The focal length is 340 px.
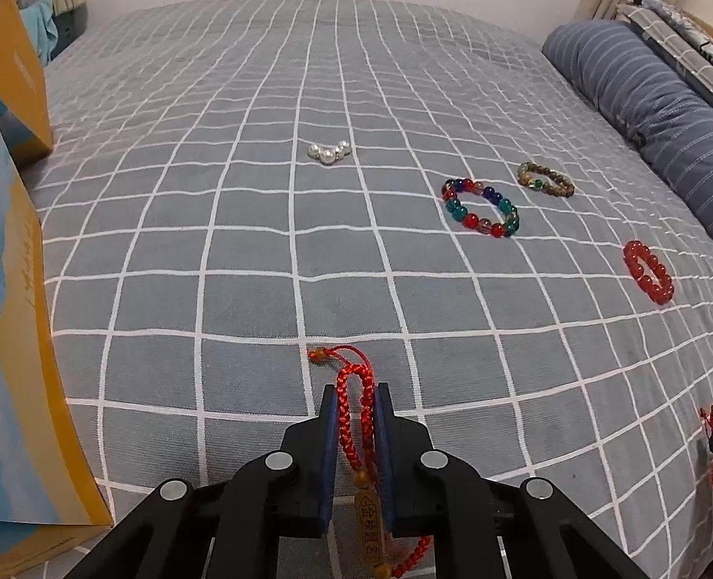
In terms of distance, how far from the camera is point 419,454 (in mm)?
75

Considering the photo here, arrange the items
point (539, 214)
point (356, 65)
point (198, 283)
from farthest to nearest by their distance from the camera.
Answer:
point (356, 65) → point (539, 214) → point (198, 283)

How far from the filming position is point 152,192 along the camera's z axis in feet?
0.654

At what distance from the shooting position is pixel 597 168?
1.207 feet

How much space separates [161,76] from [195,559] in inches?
22.79

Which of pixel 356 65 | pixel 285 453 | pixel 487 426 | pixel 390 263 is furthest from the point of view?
pixel 356 65

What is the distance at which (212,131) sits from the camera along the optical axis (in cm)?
26.1

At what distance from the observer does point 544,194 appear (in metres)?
0.271

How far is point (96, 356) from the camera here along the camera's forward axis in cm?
12.6

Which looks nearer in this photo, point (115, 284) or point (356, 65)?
point (115, 284)

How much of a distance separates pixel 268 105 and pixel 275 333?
266mm

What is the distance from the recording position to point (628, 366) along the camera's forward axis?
0.170m

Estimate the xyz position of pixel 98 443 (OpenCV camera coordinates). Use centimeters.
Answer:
(-11.2, 6.4, 10.4)

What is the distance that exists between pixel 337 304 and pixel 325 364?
0.032 metres

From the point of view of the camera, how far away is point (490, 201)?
0.798 feet

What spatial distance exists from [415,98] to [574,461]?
415 millimetres

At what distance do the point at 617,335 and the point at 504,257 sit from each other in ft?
0.330

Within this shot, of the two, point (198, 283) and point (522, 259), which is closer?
point (198, 283)

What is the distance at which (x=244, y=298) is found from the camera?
16.0 cm

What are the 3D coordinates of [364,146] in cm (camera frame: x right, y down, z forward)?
(0.7, -12.0, 26.8)

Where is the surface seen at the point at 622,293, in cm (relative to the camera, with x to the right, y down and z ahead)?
(21.0, -0.2, 20.9)

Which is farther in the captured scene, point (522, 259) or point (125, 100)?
point (125, 100)

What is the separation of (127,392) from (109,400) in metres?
0.011
